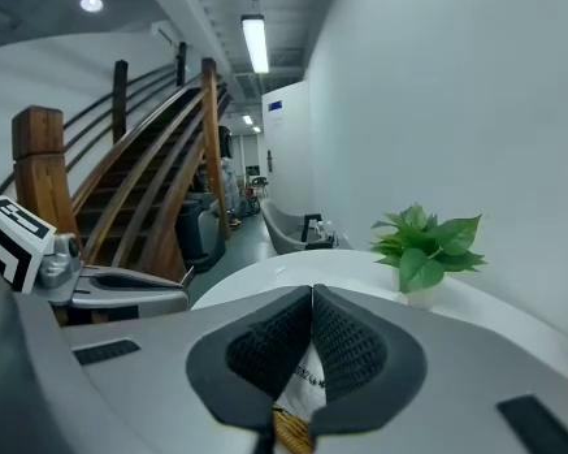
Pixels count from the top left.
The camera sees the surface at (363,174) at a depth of 37 in.
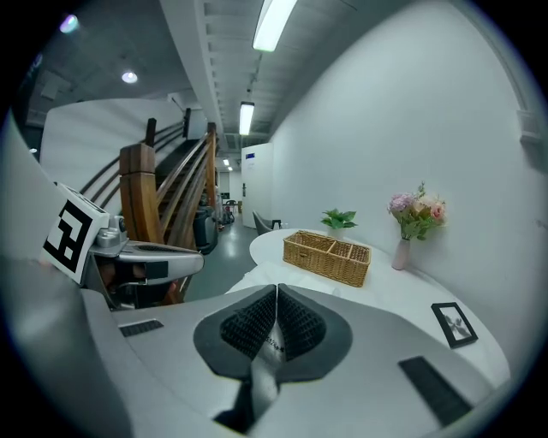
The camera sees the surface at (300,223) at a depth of 60 in.
